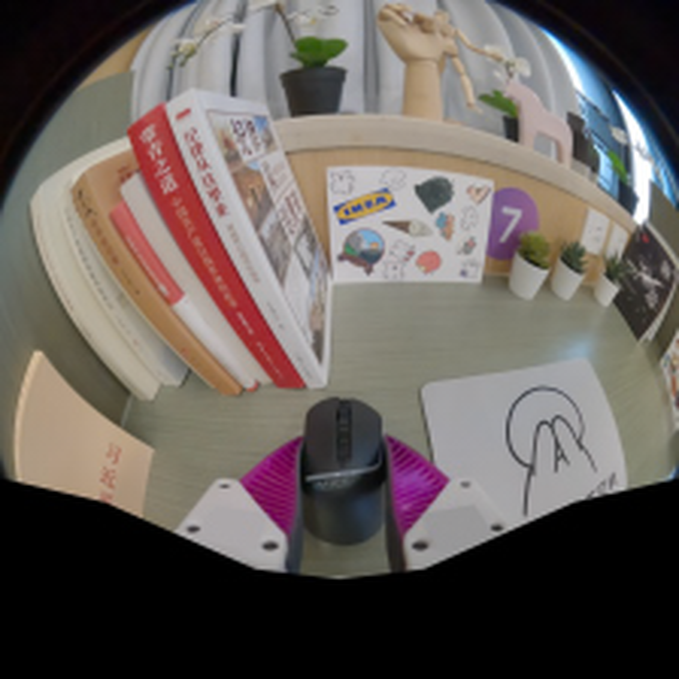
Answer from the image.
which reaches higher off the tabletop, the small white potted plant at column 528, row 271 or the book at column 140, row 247 the book
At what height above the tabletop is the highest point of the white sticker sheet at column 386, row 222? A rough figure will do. 14 cm
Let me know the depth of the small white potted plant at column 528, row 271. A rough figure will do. 28 cm
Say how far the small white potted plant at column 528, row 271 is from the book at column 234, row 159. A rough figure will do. 35 cm
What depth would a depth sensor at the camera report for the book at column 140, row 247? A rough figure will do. 12 cm
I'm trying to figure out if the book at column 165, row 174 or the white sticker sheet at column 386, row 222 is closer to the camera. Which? the book
